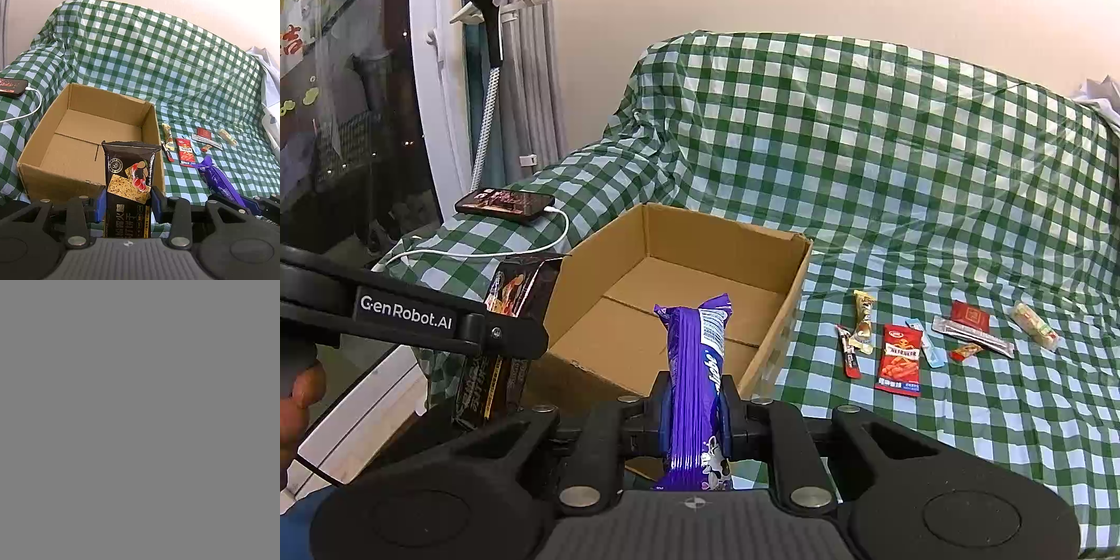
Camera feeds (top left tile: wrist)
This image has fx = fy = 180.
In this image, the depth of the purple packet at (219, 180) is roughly 18 centimeters.
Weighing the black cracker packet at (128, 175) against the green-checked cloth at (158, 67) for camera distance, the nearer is the black cracker packet.
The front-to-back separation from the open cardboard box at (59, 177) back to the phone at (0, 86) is 5 centimeters.
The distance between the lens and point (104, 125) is 57 centimeters.
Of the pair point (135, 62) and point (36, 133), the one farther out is point (135, 62).
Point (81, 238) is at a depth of 6 centimeters.
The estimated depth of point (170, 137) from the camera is 66 centimeters.
